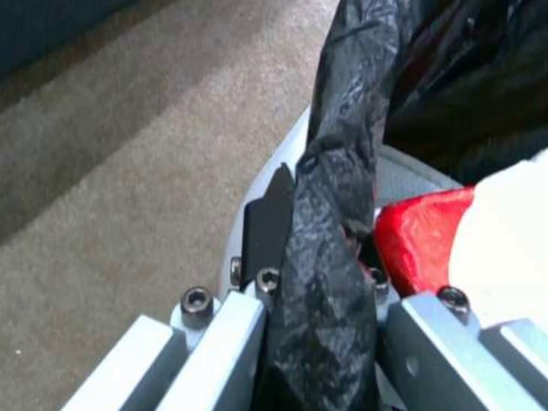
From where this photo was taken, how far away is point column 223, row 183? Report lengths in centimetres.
50.6 cm
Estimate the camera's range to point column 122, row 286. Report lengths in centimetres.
41.4 cm
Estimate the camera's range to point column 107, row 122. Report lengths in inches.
19.1 in
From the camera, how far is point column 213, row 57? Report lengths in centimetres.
58.7 cm
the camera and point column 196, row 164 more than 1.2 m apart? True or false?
false
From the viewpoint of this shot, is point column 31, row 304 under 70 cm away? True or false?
true
